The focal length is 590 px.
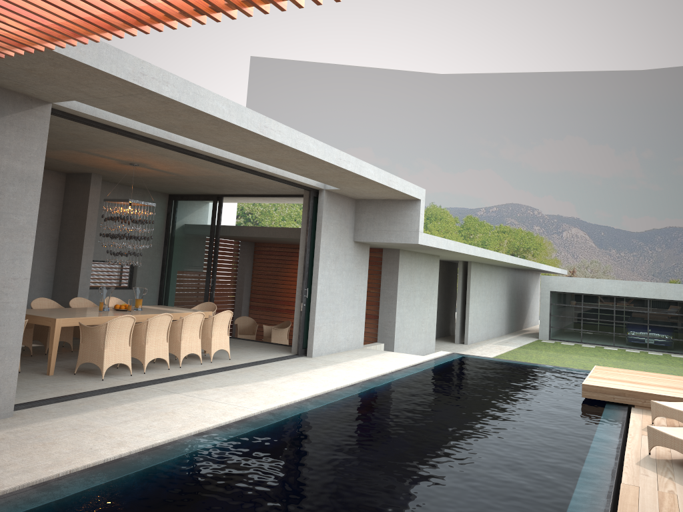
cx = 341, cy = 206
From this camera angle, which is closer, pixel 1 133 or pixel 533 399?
pixel 1 133

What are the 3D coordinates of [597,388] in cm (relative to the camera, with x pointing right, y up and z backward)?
(386, -274, -888)

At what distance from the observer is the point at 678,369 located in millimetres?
18462

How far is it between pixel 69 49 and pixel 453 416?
232 inches

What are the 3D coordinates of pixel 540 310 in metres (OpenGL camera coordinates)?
(8.71, -4.54, -25.77)

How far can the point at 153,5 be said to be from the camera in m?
3.24

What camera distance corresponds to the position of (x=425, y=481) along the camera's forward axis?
495 cm

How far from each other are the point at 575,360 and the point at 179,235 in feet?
43.0

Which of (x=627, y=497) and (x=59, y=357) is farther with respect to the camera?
(x=59, y=357)

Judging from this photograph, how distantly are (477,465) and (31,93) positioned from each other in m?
5.69

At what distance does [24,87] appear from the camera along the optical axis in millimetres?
5792

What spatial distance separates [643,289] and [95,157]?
22.2m

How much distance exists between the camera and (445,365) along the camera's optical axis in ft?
37.8

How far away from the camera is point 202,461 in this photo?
16.6ft

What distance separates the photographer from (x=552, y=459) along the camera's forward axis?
5.84 meters

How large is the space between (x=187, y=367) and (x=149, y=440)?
3.81 meters

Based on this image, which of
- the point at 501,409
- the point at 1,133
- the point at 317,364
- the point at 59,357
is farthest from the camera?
the point at 317,364

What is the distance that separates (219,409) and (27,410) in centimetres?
201

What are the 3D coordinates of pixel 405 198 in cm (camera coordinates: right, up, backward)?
(132, 17, -1218)

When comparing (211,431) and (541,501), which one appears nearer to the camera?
(541,501)

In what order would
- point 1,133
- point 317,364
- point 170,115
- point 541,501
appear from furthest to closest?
point 317,364, point 170,115, point 1,133, point 541,501

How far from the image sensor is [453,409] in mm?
7727

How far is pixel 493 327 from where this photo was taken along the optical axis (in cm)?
2454
